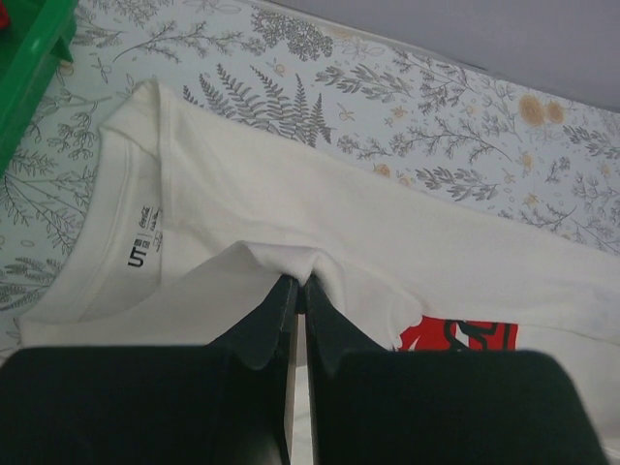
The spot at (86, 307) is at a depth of 26.9 centimeters.
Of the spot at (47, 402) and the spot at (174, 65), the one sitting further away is the spot at (174, 65).
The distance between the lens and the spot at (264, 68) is 34.3 centimeters.
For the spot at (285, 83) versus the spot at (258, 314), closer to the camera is the spot at (258, 314).
